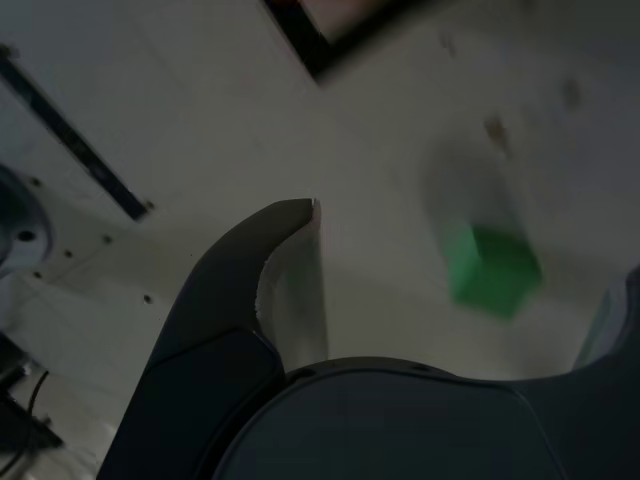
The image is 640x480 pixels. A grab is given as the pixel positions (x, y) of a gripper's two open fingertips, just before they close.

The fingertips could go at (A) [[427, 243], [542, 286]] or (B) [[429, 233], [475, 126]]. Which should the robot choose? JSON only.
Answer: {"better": "A", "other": "misses"}

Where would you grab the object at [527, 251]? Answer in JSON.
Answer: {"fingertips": [[441, 300], [532, 212]]}

